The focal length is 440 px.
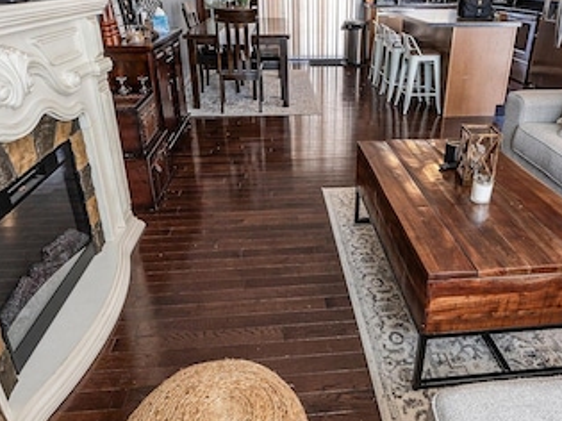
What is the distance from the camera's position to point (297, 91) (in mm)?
5308

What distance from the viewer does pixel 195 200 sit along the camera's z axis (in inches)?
113

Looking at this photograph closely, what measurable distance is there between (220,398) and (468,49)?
408cm

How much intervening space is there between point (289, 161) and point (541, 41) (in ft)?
13.1

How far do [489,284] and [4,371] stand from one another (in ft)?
4.96

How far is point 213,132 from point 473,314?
311 cm

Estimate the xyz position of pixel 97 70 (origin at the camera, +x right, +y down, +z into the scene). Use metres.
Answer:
(-0.82, -0.65, 2.06)

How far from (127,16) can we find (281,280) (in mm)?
2313

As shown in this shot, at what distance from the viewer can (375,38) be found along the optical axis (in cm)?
579

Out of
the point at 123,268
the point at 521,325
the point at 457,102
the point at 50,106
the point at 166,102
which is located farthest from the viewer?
the point at 457,102

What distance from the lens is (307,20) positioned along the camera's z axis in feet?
22.9

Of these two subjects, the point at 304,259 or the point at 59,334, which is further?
the point at 304,259

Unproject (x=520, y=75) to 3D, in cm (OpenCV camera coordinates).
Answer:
(338, -191, 572)

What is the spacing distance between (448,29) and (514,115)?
1.88 m

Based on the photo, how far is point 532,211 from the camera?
1.56 meters

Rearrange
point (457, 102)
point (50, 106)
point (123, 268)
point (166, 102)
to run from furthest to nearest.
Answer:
point (457, 102) → point (166, 102) → point (123, 268) → point (50, 106)

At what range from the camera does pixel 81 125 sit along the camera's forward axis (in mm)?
2038

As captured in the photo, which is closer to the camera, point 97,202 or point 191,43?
point 97,202

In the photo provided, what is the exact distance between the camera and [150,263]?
7.51 feet

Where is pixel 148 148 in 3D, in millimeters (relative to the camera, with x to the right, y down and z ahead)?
(-771, -385, 2711)

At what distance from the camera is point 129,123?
2.52 meters

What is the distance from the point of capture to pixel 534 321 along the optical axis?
1.36 m
